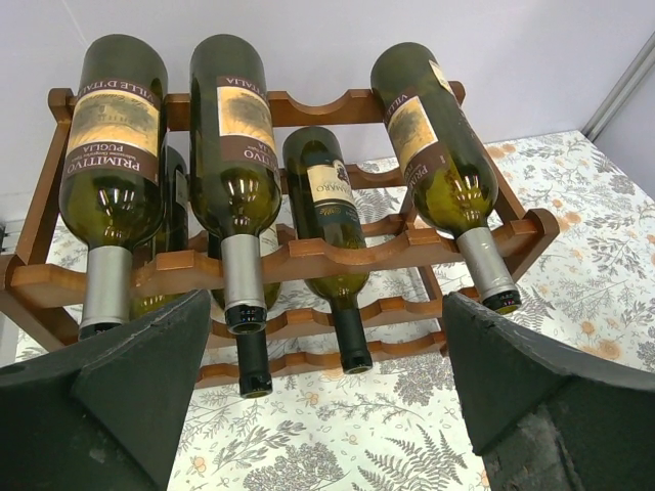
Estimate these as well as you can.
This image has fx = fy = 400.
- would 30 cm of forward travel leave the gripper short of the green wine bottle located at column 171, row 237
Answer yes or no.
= No
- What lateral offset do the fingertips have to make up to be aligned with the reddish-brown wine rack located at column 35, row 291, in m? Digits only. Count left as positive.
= +0.200
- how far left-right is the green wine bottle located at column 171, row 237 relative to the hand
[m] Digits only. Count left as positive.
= +0.162
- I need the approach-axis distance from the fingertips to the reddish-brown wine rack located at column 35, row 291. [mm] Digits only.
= 70
